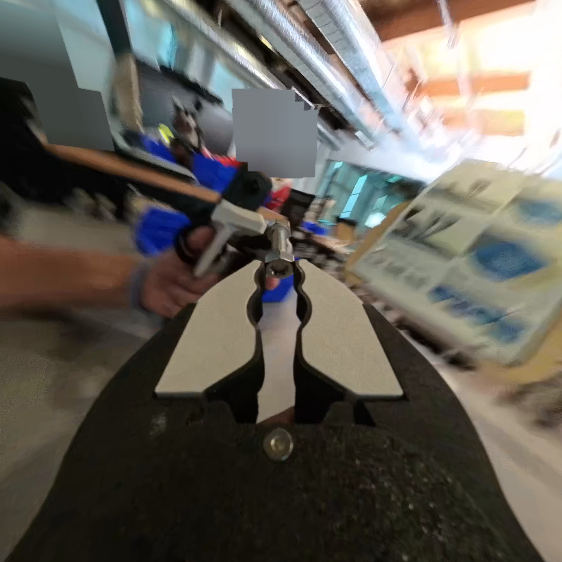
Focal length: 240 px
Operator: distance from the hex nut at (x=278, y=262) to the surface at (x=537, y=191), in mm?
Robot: Looks like 589 millimeters.
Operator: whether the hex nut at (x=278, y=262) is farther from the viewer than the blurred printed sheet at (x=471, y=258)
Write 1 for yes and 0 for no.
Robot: 0
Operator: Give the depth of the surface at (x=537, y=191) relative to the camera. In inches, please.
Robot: 17.2 inches.
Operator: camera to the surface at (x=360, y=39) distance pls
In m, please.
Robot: About 2.673 meters.
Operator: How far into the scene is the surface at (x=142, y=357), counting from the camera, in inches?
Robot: Its depth is about 2.8 inches.
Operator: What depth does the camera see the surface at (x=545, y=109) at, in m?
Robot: I'd estimate 2.624 meters.
